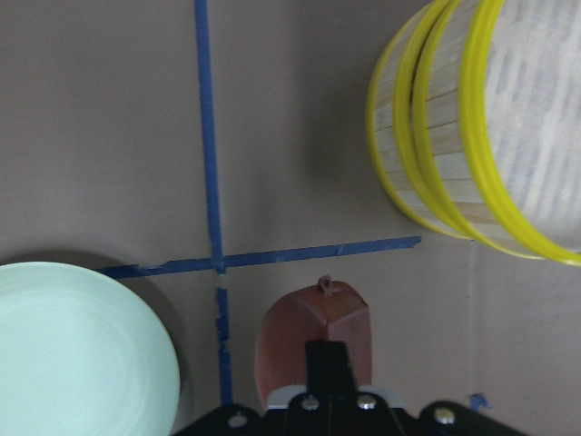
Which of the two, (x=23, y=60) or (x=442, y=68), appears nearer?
(x=442, y=68)

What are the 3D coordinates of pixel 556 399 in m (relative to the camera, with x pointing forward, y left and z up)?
(0.435, -0.274, -0.187)

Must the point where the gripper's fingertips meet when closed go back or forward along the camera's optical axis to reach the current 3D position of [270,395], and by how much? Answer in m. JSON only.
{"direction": "back", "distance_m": 0.033}

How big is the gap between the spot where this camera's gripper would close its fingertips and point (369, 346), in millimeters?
36

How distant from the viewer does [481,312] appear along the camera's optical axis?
1.338 ft

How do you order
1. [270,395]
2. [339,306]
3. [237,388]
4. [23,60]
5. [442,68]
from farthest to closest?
[237,388]
[23,60]
[442,68]
[339,306]
[270,395]

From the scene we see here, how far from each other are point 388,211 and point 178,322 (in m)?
0.21

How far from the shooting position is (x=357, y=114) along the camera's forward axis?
0.37 metres

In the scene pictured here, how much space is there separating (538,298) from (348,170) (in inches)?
9.35

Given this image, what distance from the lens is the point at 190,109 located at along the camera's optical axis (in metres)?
0.34

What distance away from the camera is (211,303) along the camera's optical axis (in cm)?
35.2

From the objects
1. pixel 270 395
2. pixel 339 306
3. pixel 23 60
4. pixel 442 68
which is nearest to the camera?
pixel 270 395

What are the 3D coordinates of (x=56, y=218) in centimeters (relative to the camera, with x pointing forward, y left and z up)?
(32.3, 18.1, 0.1)

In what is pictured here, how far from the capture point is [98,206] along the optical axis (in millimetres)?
329

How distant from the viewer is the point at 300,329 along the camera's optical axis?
0.563 feet

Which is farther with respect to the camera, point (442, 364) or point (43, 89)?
point (442, 364)

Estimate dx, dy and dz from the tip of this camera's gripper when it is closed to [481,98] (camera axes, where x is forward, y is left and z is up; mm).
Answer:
(76, -94, 125)

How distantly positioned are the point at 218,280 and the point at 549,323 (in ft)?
1.10

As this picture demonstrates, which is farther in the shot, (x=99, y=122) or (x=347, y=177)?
(x=347, y=177)

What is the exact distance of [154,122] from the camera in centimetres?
33.3

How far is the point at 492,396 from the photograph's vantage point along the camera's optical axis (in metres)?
0.42

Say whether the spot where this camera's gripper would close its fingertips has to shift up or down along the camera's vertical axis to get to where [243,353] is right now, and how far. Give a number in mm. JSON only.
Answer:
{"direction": "down", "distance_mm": 58}

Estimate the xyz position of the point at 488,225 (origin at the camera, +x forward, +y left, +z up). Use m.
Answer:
(0.265, -0.123, -0.004)

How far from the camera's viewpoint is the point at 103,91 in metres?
0.32

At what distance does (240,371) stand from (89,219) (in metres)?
0.18

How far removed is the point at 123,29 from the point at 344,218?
23.3cm

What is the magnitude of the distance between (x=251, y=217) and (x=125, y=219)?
0.10 m
